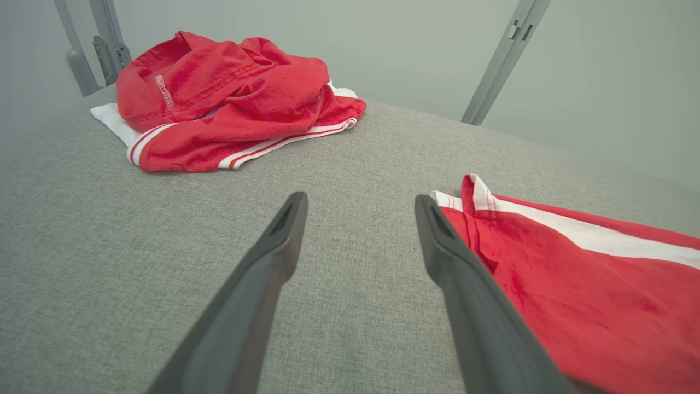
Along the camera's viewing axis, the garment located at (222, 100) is 263 mm out.
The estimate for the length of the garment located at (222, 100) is 259 mm.
